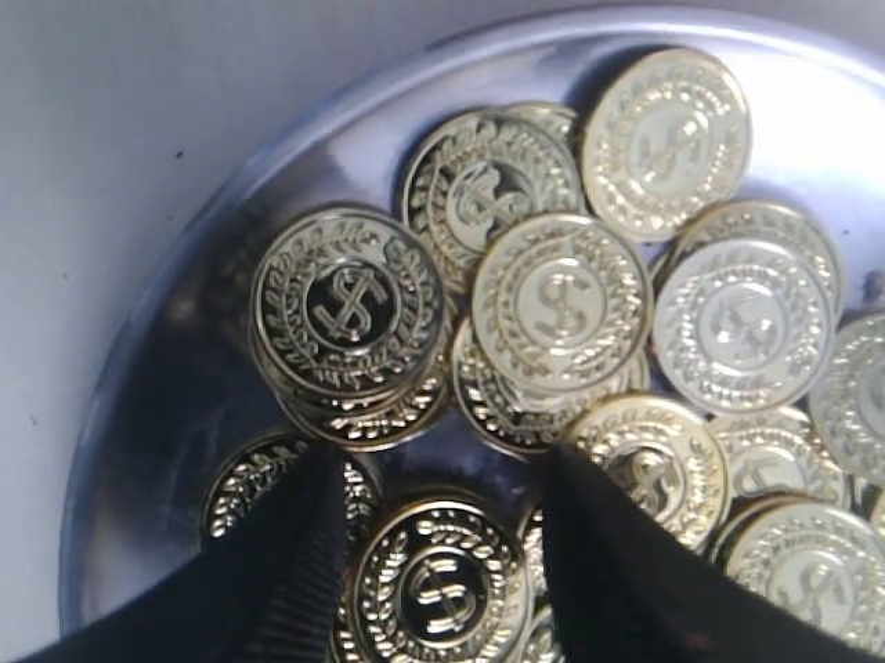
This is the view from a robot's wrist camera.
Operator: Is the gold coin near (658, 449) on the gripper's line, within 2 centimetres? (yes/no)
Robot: No.
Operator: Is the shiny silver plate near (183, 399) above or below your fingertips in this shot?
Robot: Above.
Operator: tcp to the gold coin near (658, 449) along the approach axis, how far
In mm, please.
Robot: ~10 millimetres.
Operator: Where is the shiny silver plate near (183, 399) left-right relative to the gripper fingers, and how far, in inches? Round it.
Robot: Left by 2 inches.
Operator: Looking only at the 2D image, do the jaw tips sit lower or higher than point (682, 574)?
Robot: Higher.
